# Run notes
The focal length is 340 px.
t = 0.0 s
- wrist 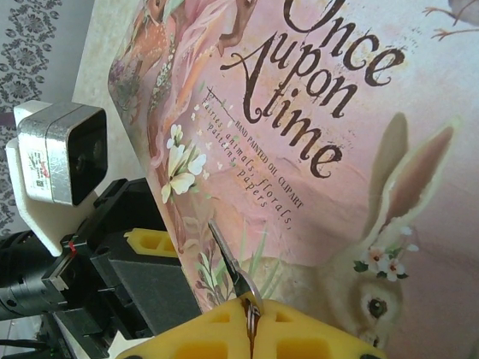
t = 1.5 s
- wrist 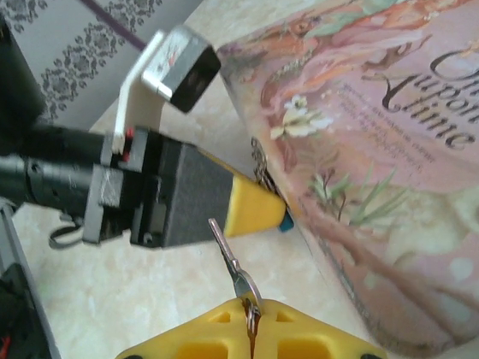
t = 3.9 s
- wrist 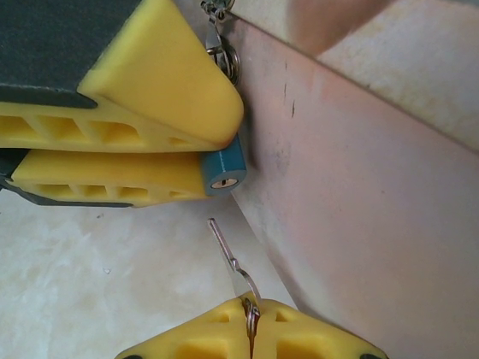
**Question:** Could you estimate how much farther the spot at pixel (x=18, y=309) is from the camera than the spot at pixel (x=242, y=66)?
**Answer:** Approx. 119 millimeters

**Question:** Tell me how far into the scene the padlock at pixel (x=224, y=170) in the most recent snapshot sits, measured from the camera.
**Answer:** Approx. 94 millimeters

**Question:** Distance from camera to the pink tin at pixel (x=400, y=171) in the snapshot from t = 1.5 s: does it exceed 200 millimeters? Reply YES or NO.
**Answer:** NO

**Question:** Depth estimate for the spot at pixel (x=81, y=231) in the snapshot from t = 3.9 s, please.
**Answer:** Approx. 257 millimeters

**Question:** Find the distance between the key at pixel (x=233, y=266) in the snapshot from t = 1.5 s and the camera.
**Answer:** Approx. 94 millimeters

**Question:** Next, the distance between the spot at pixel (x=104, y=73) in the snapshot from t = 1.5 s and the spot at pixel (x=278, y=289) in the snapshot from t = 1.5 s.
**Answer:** Approx. 620 millimeters

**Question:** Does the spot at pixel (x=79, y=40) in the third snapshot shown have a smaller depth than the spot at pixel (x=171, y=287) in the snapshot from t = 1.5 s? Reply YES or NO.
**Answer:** YES

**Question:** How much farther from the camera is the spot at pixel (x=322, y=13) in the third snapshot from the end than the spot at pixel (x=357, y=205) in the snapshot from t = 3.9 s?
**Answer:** 45 millimeters

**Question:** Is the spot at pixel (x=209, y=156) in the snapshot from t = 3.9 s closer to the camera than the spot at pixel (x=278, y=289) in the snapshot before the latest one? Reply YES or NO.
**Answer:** YES

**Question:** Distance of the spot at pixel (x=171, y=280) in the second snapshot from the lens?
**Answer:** Approx. 325 millimeters

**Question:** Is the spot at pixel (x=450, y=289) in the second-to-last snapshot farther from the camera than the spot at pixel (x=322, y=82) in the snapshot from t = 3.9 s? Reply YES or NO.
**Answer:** YES

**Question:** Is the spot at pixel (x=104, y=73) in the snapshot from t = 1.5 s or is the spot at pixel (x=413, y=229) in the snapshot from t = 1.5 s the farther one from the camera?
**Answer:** The spot at pixel (x=104, y=73) in the snapshot from t = 1.5 s

